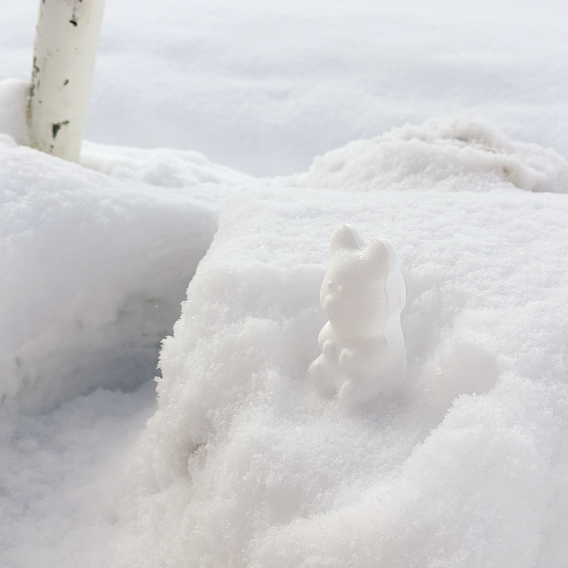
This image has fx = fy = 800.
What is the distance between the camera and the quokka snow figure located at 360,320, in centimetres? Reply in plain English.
The estimated depth of the quokka snow figure located at 360,320 from the camera is 45.1 cm.

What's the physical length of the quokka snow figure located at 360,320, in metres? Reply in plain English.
The maximum extent of the quokka snow figure located at 360,320 is roughly 0.100 m.

